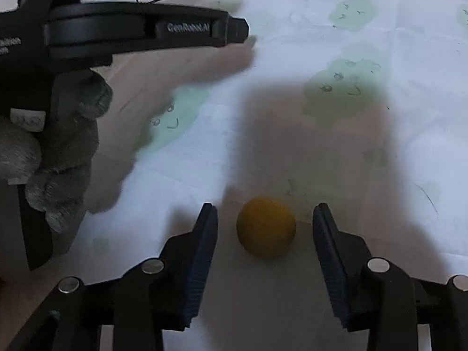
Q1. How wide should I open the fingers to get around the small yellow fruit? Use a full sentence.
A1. In reality, the small yellow fruit is 2.4 centimetres wide.

